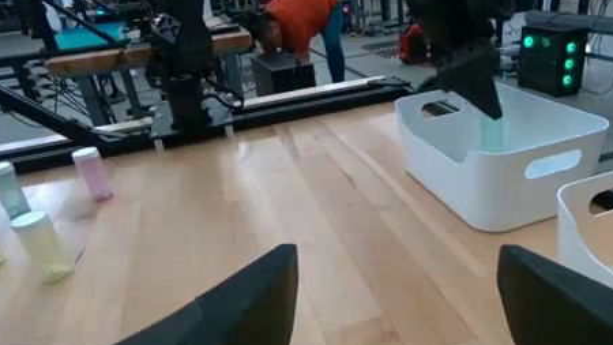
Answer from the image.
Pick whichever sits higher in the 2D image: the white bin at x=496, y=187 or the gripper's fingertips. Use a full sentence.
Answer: In the 2D image, the white bin at x=496, y=187 appears higher than the gripper's fingertips.
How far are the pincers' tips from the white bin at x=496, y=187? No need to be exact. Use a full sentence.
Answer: Measured at the fingertips, my distance to the white bin at x=496, y=187 is 11 inches.
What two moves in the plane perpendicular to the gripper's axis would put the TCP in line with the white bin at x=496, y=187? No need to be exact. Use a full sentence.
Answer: The in-plane displacement from the gripper axis to the white bin at x=496, y=187 amounts to 4 inches right and 3 inches down.
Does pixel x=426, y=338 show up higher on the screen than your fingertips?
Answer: No.
